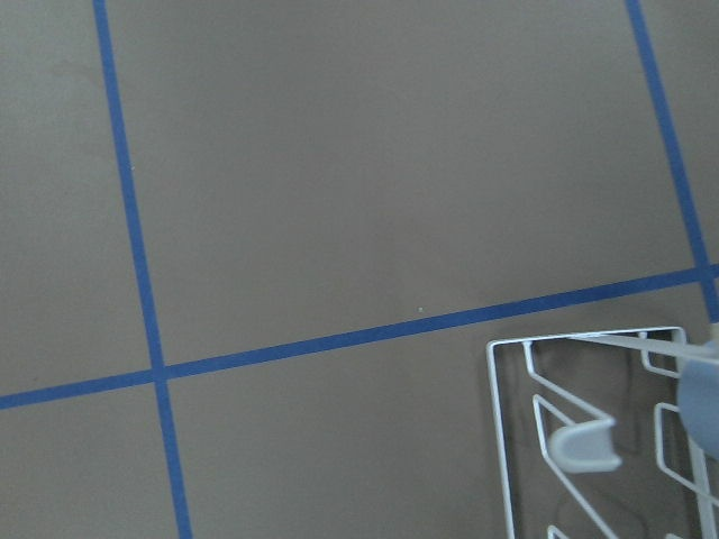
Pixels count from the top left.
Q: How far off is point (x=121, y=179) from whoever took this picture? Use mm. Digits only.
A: 403
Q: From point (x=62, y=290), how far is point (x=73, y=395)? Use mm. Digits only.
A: 81
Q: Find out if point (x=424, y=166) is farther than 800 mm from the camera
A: no
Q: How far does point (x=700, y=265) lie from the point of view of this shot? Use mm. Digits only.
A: 370
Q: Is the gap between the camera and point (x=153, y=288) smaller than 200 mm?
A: no
